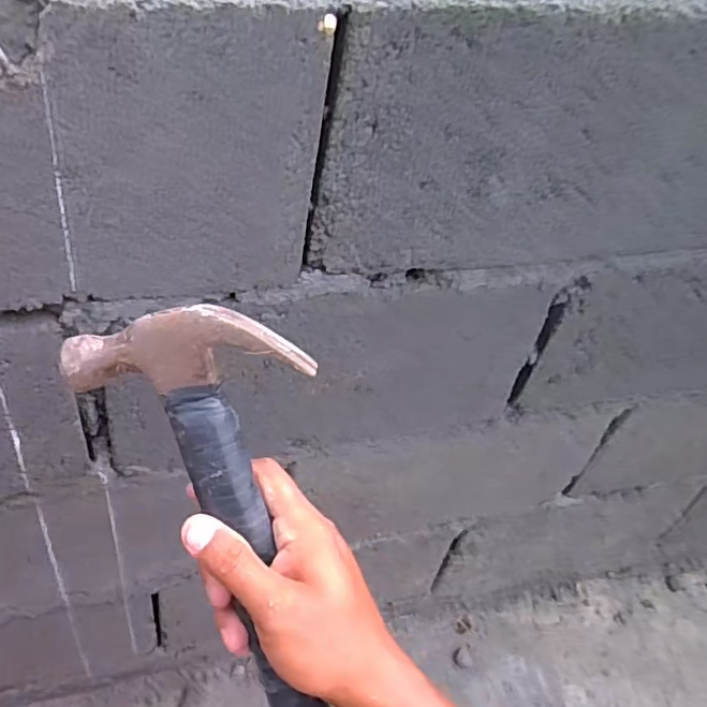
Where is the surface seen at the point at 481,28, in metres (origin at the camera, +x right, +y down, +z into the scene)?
(0.073, -0.192, 0.410)

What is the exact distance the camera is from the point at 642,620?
3.693 feet

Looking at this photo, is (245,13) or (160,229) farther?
(160,229)

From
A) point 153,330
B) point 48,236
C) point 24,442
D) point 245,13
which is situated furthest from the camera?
point 24,442

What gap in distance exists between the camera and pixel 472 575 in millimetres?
1005

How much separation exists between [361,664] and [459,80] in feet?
1.145

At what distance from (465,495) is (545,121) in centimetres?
47.9

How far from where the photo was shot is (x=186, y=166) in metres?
0.395

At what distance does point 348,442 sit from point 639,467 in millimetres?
482

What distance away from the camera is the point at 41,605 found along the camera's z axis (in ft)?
2.160

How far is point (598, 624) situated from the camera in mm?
1097

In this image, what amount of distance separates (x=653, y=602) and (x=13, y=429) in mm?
1094

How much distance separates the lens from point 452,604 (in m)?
1.037

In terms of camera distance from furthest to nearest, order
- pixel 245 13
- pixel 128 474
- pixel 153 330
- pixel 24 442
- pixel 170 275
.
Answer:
1. pixel 128 474
2. pixel 24 442
3. pixel 170 275
4. pixel 245 13
5. pixel 153 330

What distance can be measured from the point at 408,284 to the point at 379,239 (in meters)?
0.064

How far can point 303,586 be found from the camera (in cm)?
31.8

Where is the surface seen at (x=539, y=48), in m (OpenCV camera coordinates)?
(0.111, -0.188, 0.432)

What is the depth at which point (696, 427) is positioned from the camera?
889 mm

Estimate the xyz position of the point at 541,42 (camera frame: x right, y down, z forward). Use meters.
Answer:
(0.112, -0.190, 0.429)

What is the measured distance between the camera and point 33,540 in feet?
1.915

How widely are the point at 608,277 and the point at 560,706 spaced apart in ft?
2.311

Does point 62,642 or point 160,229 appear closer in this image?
point 160,229

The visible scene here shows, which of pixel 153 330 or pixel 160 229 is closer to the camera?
pixel 153 330
